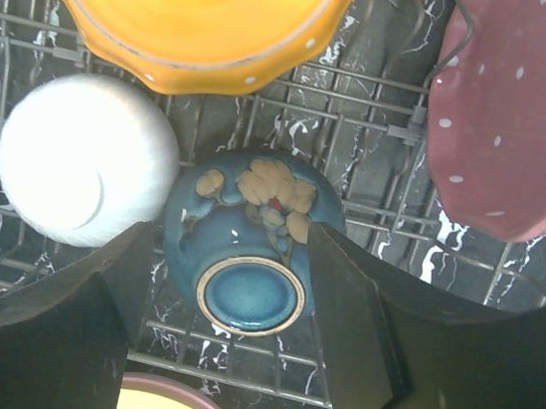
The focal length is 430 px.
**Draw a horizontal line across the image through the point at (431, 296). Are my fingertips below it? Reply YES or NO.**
NO.

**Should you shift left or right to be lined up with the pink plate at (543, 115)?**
My answer: right.

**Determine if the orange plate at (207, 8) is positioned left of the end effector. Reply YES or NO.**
YES

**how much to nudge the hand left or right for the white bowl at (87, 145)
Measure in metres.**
Roughly 0.080 m left.

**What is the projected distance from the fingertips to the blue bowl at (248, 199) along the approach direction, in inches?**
Approx. 2.4 in.

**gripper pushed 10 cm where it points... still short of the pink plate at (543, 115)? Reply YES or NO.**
NO

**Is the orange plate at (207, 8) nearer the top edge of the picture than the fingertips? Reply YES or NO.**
YES.

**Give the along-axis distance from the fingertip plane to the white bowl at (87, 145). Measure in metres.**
Approximately 0.086 m.

